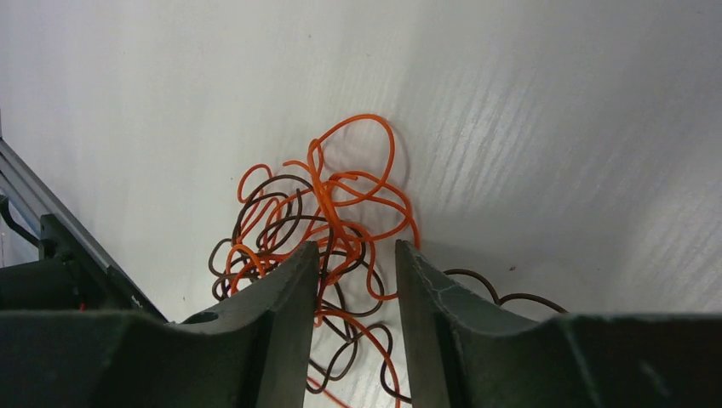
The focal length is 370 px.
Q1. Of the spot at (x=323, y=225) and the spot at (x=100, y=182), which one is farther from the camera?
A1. the spot at (x=100, y=182)

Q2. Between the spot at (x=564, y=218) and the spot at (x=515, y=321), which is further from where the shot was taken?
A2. the spot at (x=564, y=218)

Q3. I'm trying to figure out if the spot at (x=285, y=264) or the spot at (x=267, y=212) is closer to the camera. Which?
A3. the spot at (x=285, y=264)

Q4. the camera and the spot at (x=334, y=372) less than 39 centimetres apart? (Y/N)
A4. Y

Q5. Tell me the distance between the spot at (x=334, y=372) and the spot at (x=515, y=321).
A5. about 13.9 centimetres

